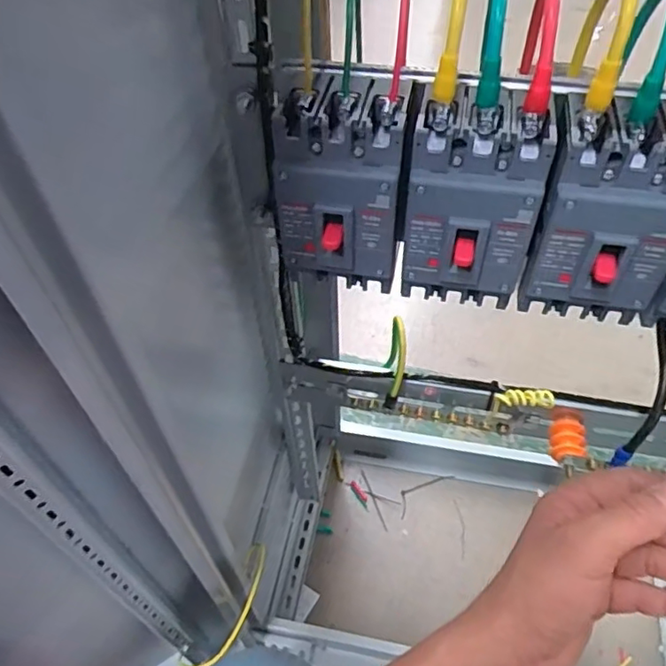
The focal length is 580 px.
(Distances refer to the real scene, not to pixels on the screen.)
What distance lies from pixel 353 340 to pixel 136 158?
2.998ft

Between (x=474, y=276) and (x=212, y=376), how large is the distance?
248 millimetres

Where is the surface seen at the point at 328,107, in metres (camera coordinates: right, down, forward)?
(-0.003, -0.134, 0.342)

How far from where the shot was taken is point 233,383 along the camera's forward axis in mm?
545

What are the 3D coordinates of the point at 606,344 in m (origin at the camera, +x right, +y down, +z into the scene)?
(0.532, 0.023, 1.124)

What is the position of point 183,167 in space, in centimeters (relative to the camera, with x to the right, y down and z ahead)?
(-9.6, -10.6, 37.1)

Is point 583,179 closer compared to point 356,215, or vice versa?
point 583,179

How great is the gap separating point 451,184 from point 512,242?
53mm

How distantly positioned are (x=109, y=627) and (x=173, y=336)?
0.858 ft

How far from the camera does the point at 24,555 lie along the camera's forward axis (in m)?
0.372

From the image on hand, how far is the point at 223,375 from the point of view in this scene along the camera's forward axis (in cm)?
52.3

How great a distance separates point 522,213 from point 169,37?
229 millimetres

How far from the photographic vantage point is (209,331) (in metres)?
0.483

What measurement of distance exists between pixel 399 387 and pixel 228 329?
181 millimetres

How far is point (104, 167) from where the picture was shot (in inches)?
10.71

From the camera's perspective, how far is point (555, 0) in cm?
29.3

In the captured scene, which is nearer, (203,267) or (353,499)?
(203,267)

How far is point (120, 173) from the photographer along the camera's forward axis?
0.292m

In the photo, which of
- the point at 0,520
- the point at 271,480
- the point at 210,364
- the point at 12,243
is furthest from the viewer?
the point at 271,480

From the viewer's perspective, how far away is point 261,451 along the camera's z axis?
0.674 meters

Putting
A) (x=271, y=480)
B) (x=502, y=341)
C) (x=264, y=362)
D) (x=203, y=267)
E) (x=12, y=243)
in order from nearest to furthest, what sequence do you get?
1. (x=12, y=243)
2. (x=203, y=267)
3. (x=264, y=362)
4. (x=271, y=480)
5. (x=502, y=341)

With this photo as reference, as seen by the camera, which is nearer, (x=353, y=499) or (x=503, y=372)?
(x=353, y=499)

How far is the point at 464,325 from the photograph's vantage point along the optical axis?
1.163m
